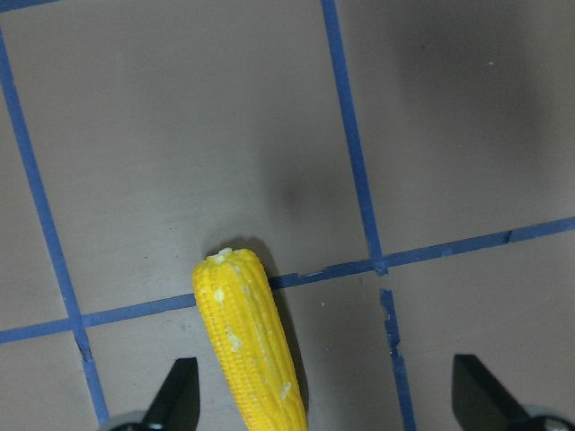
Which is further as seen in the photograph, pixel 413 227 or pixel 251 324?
pixel 413 227

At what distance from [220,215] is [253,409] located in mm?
138

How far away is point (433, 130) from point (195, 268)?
0.656ft

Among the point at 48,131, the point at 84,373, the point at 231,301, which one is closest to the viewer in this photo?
the point at 231,301

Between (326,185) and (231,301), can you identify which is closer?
(231,301)

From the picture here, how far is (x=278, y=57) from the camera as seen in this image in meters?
0.301

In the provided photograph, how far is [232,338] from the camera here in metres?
0.274

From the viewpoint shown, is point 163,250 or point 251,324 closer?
point 251,324

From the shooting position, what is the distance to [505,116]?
309 mm

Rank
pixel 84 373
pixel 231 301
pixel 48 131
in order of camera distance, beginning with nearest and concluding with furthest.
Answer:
pixel 231 301
pixel 48 131
pixel 84 373

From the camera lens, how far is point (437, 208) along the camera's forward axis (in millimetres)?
317

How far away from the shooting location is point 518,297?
32.6 cm

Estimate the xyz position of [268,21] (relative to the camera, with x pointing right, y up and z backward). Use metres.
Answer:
(-0.016, 0.140, -0.298)

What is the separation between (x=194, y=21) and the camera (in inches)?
11.67

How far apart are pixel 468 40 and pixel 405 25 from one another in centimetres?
4.7

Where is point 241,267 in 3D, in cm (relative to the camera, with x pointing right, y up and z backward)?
(-3.2, -3.3, -27.6)

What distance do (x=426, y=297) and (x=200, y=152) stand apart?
205 millimetres

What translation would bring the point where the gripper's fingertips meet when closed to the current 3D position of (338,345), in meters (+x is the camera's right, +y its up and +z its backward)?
(0.026, -0.044, -0.168)

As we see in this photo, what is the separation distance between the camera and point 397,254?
0.320 metres

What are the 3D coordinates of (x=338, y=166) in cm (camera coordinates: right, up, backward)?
(3.6, 3.8, -31.1)

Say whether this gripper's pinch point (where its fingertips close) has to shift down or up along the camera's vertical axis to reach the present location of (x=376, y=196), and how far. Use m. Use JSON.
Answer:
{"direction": "up", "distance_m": 0.073}

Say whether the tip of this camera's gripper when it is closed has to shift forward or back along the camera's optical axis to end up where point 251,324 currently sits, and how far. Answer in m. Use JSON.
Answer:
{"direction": "forward", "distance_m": 0.114}

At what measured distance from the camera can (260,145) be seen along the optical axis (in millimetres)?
308

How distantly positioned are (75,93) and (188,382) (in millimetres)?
253

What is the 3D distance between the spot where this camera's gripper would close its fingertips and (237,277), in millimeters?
122

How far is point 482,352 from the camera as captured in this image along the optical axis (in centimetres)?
33.1

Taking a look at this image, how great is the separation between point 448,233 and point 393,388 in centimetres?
13.2
